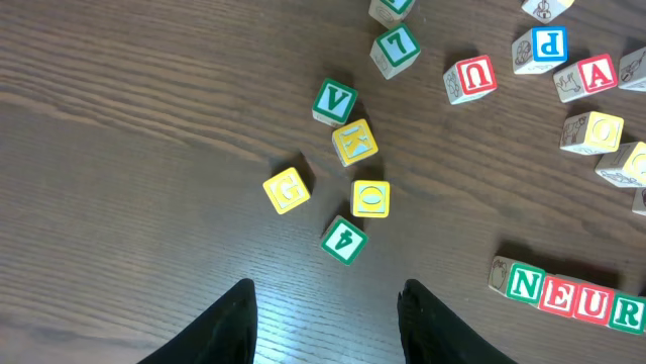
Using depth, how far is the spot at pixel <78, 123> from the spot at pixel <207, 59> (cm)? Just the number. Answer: 13.4
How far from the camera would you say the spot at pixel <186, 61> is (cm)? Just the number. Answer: 30.3
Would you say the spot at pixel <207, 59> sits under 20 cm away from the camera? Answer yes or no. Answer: No
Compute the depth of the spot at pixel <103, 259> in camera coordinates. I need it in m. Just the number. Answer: 0.297
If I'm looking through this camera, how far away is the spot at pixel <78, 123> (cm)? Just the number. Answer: 30.1
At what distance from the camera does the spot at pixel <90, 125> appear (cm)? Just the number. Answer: 30.1
